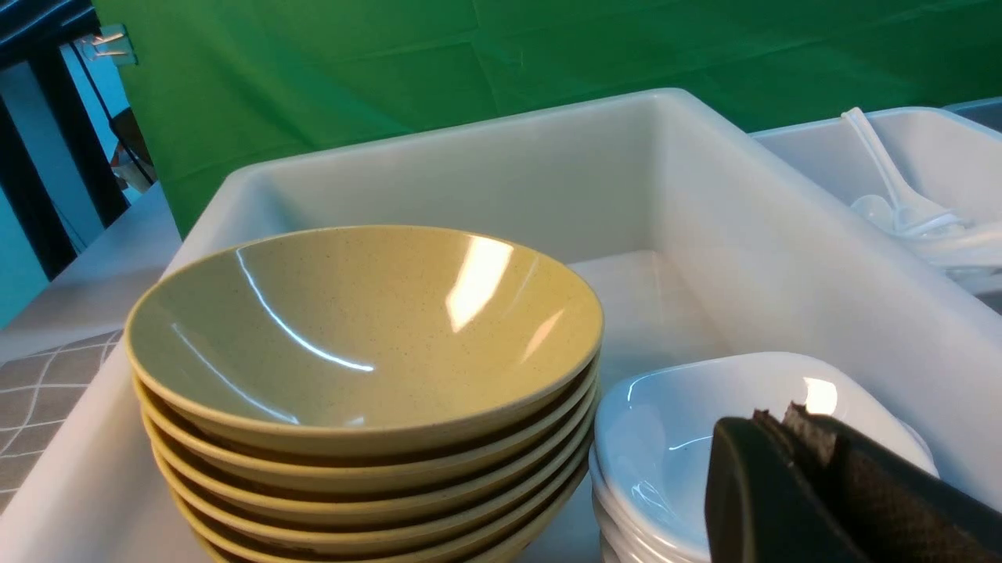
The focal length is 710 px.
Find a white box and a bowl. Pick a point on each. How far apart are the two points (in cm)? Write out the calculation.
White box: pixel (749, 268), depth ≈ 46.4 cm
Bowl: pixel (373, 341), depth ≈ 41.5 cm
Gap in the image plane ≈ 24.2 cm
Depth gap = 46.4 - 41.5 = 4.9 cm
Distance = sqrt(gap in the image plane^2 + depth gap^2) = sqrt(24.2^2 + 4.9^2) = 24.7 cm
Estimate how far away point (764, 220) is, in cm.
43.6
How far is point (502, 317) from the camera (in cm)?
40.1
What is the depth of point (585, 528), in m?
0.38
